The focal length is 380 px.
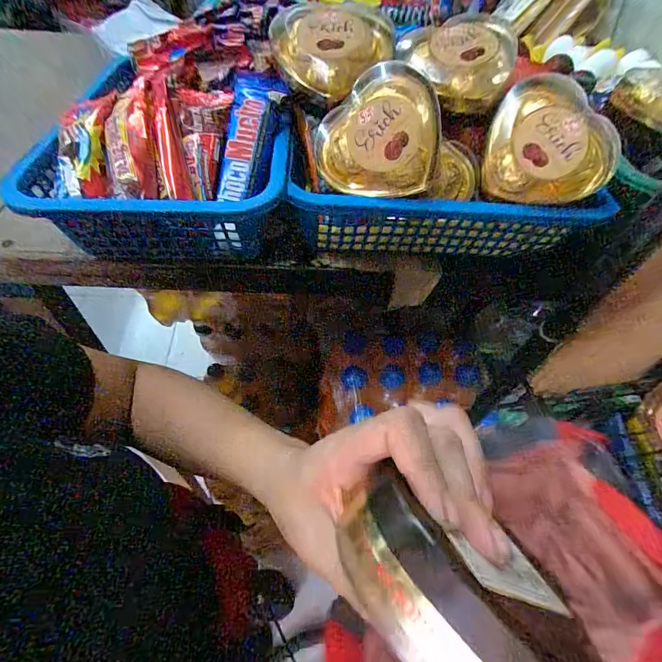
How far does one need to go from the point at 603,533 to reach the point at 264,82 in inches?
14.42

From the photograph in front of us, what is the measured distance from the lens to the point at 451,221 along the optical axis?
30.6cm

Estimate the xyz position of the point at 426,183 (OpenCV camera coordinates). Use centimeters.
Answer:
(7.2, -11.2, 28.9)

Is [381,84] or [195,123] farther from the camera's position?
[195,123]

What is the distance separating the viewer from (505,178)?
28.1cm

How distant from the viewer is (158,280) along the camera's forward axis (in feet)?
1.135

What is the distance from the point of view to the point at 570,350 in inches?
15.31

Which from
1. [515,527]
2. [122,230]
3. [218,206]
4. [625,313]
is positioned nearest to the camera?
[515,527]

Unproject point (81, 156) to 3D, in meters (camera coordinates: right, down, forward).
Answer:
(-0.182, -0.127, 0.279)

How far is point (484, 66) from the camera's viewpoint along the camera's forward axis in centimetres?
28.3

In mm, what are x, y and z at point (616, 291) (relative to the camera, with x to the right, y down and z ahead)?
(256, -35, 343)

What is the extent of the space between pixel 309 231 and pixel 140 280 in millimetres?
160

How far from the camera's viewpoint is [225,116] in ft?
0.989

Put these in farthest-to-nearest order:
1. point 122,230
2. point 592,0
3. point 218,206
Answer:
1. point 592,0
2. point 122,230
3. point 218,206

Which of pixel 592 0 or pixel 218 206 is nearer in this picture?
pixel 218 206

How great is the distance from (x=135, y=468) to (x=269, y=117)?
0.971 feet

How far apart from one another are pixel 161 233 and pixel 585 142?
0.310 m

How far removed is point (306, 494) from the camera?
175mm

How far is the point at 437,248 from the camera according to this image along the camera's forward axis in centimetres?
34.2

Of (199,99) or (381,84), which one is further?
(199,99)

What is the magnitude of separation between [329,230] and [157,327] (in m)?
0.397

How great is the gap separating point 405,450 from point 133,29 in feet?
2.466

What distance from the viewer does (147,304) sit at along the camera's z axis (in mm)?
556
